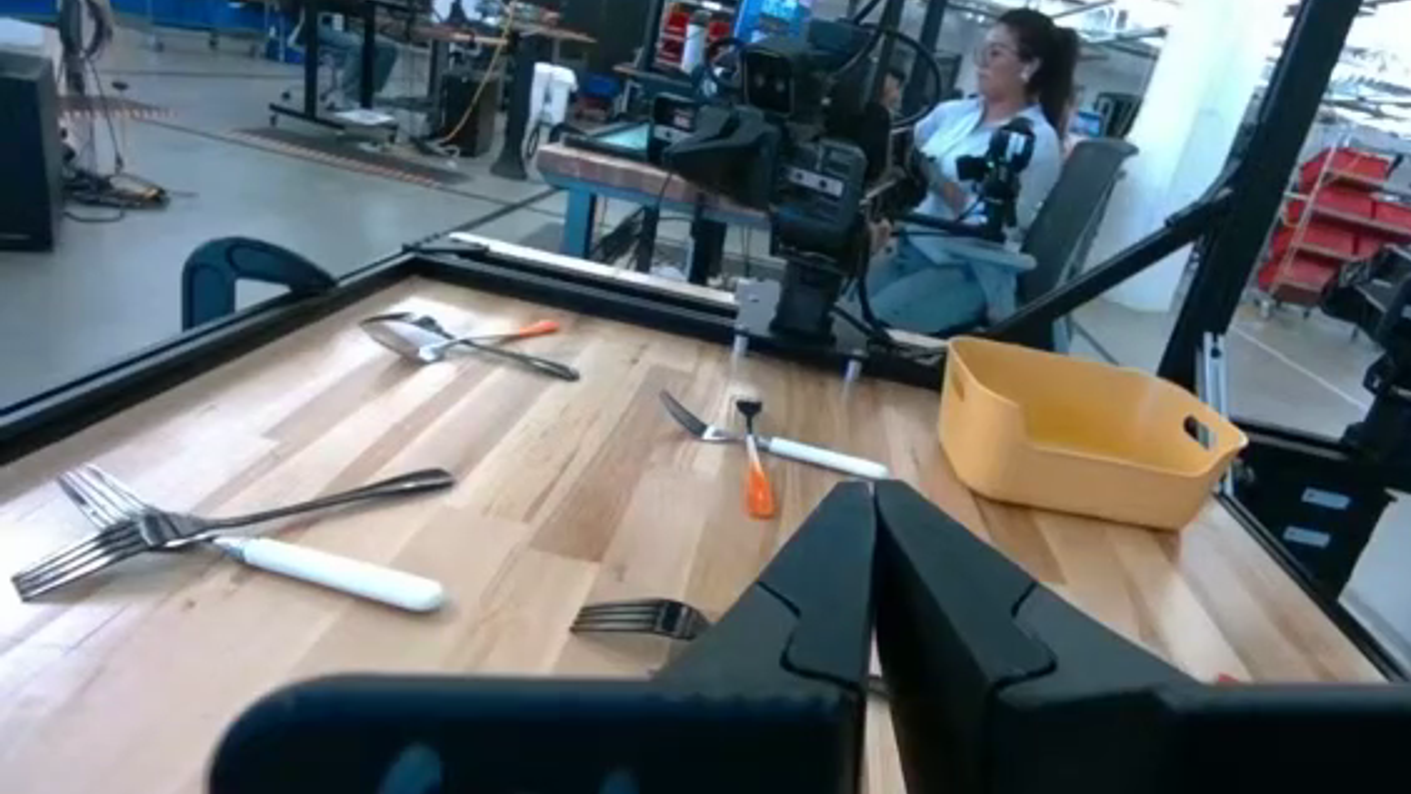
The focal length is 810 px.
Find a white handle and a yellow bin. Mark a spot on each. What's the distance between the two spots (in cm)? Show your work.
White handle: pixel (330, 570), depth ≈ 34.7 cm
Yellow bin: pixel (1025, 438), depth ≈ 54.2 cm
Offset across the image ≈ 35.5 cm
Depth offset = 54.2 - 34.7 = 19.5 cm
Distance = sqrt(offset across the image^2 + depth offset^2) = sqrt(35.5^2 + 19.5^2) = 40.5 cm
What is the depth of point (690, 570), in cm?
41.7
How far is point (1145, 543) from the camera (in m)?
0.563
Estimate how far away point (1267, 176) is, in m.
0.696
